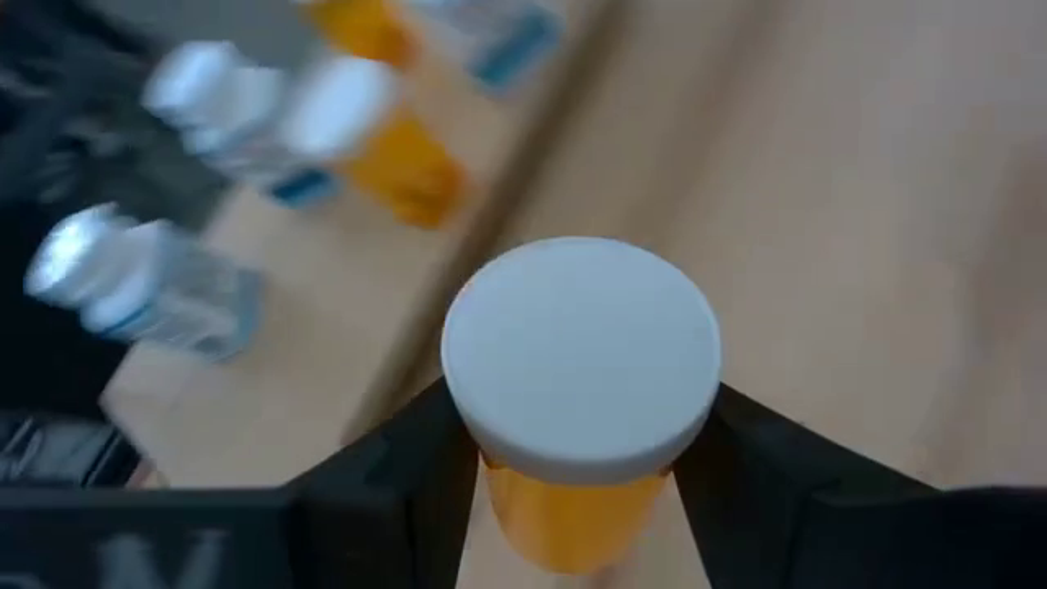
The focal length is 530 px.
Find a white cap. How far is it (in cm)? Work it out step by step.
Location: (579, 344)
Edge pixels: (442, 360), (720, 360)
Size in the image = 720 - 442 = 278 px
Actual size ≈ 4.2 cm
Depth = focal length · actual size / size in the image = 530 · 4.2 / 278 = 8.0 cm
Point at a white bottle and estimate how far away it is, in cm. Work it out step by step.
Location: (161, 293)
Edge pixels: (129, 341), (164, 222)
Size in the image = √((164 - 129)² + (341 - 222)²) = 124 px
Actual size ≈ 5.9 cm
Depth = focal length · actual size / size in the image = 530 · 5.9 / 124 = 25.2 cm
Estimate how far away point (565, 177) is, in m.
0.278
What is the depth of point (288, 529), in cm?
3.4
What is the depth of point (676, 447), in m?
0.074
